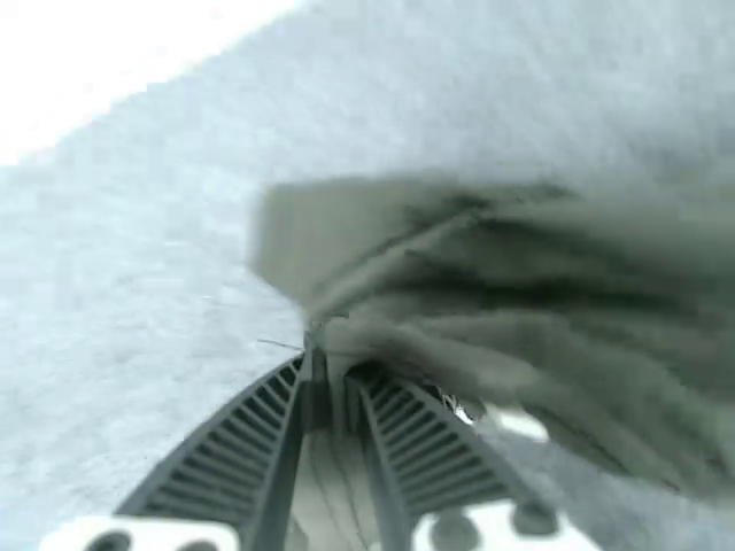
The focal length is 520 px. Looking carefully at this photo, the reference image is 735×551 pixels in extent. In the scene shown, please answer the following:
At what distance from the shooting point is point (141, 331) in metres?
0.361

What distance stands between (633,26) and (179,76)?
1.041ft

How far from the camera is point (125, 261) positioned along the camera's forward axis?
374 millimetres

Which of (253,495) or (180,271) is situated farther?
(180,271)

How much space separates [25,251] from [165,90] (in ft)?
0.531

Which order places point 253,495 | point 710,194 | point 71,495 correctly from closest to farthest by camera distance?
point 253,495 < point 710,194 < point 71,495

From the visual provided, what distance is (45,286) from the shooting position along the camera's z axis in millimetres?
384

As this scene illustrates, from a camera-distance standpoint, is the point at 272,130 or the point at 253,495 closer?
the point at 253,495

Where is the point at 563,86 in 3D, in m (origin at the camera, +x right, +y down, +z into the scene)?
(0.128, -0.122, 0.335)

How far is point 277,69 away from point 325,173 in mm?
90

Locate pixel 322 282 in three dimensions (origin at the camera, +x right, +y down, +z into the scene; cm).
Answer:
(-2.8, 0.4, 34.1)

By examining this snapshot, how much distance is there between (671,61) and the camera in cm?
32.4

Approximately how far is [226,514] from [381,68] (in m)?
0.338

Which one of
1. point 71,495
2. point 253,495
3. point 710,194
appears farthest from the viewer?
point 71,495

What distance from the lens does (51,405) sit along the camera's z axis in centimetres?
36.4

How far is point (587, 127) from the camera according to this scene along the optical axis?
1.074 ft

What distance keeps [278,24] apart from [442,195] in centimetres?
18.3

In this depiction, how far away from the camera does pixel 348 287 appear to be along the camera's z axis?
31.7 cm

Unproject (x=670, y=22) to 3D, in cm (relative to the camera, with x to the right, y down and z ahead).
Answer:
(19.3, -16.1, 32.9)

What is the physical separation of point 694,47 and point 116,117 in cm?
40.3

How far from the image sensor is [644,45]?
0.329m

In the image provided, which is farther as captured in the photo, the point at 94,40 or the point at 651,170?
the point at 94,40

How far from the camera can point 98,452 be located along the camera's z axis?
0.350 metres
